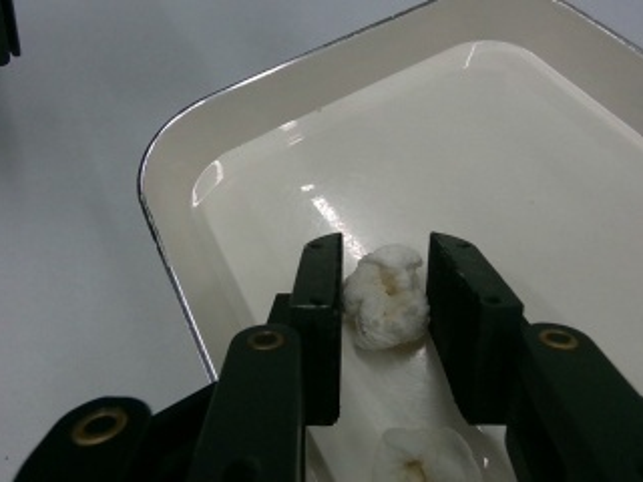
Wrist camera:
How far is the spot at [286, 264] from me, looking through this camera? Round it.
Close to 12 cm.
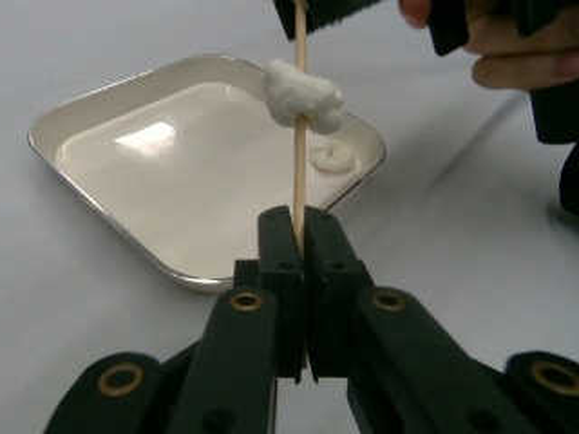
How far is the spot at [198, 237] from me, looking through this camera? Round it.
Close to 18 cm.
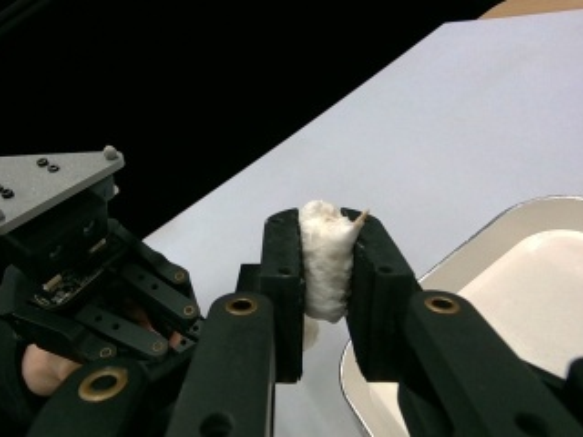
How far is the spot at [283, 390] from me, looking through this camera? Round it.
Close to 22 cm.
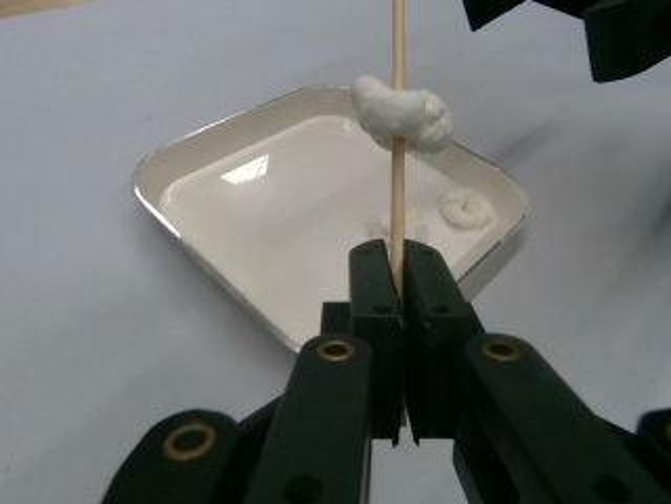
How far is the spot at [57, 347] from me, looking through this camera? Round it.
Close to 17 cm.
